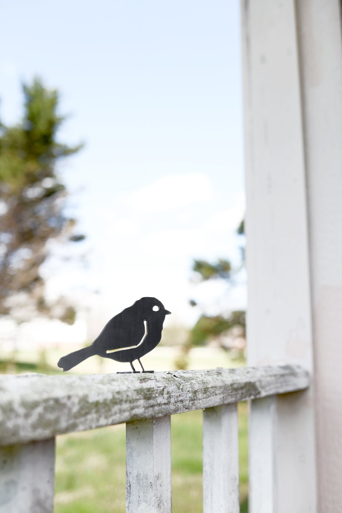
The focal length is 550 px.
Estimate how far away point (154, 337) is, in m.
0.66
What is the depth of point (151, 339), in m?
0.66
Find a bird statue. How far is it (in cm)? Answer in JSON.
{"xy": [125, 335], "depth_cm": 63.6}
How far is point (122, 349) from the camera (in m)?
0.64
